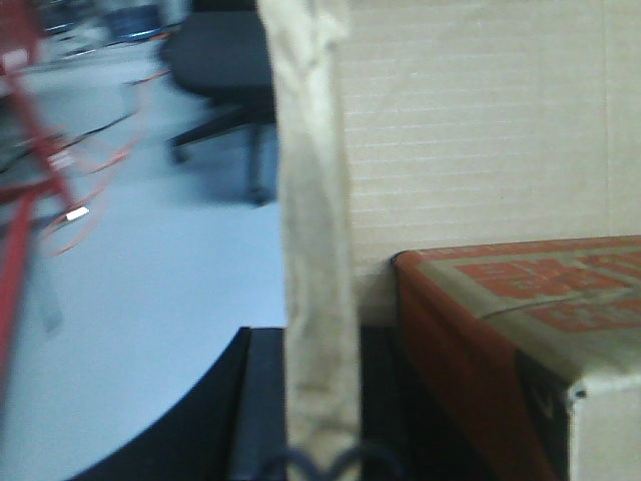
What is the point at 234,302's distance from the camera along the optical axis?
1.223 meters

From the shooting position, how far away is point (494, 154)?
0.242m

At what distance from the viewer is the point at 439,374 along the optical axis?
19.6cm

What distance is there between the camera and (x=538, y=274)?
0.611ft

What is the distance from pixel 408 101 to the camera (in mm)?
234

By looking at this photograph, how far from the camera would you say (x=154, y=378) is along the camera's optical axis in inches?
43.67

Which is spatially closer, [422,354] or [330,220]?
[330,220]

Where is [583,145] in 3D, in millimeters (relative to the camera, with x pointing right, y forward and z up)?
(135, 245, 36)

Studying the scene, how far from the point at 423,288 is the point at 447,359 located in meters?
0.027

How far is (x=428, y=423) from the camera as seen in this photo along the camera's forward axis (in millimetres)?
74

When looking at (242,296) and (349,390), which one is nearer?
(349,390)

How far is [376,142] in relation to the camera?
0.771 ft

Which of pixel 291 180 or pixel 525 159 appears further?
pixel 525 159

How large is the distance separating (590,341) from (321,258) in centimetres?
9.9

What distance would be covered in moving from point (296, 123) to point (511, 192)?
0.201 meters

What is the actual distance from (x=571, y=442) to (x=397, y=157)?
0.471 ft

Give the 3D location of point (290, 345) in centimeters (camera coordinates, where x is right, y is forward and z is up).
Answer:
(-0.3, 7.2, -1.8)

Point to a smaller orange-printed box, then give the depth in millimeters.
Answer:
(501, 332), 148 millimeters
